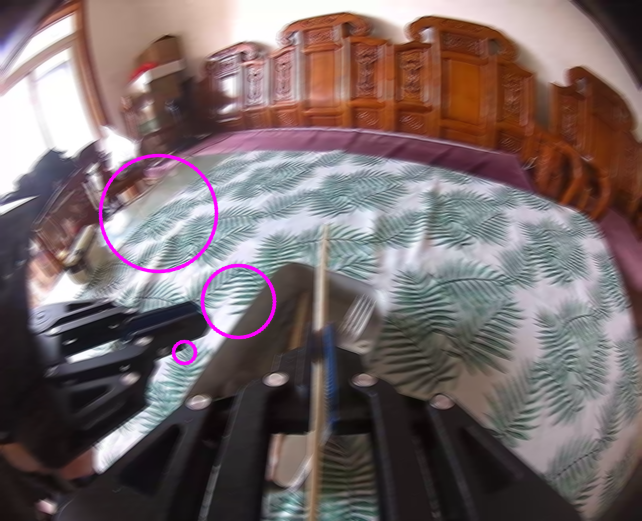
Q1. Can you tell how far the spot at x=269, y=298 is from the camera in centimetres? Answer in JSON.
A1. {"result_cm": 25.8}

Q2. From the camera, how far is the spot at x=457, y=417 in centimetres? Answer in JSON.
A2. {"result_cm": 5.7}

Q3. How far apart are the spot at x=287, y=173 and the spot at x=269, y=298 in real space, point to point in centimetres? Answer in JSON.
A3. {"result_cm": 37.5}

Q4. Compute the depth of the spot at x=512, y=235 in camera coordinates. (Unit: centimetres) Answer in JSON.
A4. {"result_cm": 32.3}

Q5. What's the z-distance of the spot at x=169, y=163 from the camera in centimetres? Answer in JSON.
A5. {"result_cm": 114.4}

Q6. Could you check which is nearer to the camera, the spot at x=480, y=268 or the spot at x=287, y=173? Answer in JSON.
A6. {"result": "spot at x=480, y=268"}

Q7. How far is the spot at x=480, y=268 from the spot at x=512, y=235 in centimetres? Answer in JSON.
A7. {"result_cm": 12.4}

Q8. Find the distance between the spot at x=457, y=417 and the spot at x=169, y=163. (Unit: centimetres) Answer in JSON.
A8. {"result_cm": 156.7}

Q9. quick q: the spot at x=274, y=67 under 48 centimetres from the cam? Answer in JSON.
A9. {"result": false}

